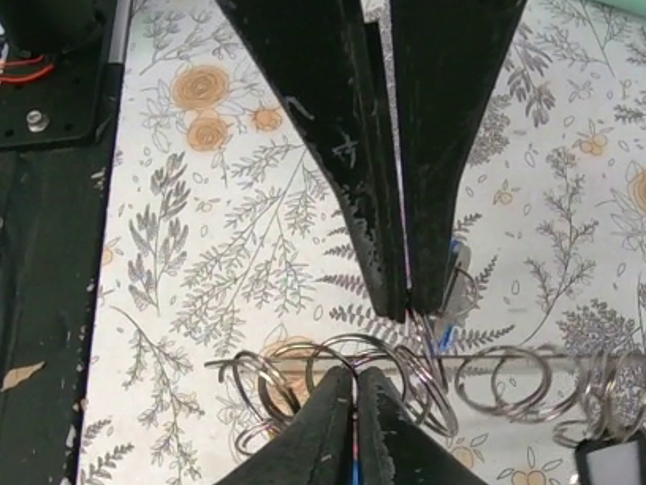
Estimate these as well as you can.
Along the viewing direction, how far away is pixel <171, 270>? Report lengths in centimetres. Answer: 40.4 cm
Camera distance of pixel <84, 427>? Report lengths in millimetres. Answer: 361 mm
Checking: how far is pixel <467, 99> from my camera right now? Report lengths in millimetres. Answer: 104 mm
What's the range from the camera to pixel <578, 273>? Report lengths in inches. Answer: 14.6 in
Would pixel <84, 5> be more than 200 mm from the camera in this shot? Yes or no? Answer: Yes
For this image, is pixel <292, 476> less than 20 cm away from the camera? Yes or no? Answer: Yes
